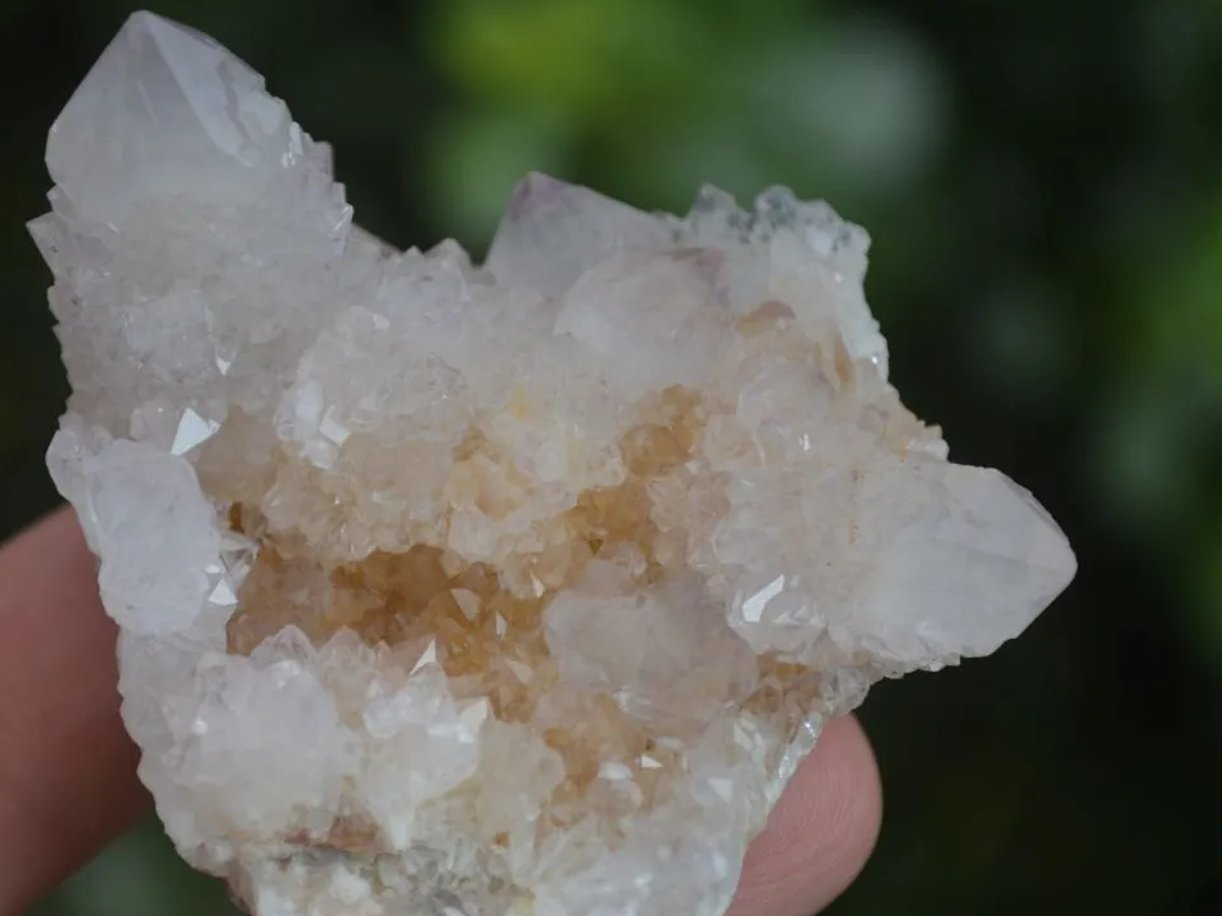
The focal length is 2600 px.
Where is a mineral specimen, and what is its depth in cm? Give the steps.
Pixel: (487, 532)
Endpoints: (37, 238), (816, 729)
Span in pixels = √((816 − 37)² + (729 − 238)²) = 921 px
True span ≈ 5.6 cm
Depth = focal length × true span ÷ span in pixels = 2600 × 5.6 ÷ 921 = 15.8 cm
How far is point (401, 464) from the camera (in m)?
0.16
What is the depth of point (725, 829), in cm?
15.4
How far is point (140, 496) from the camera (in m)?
0.15
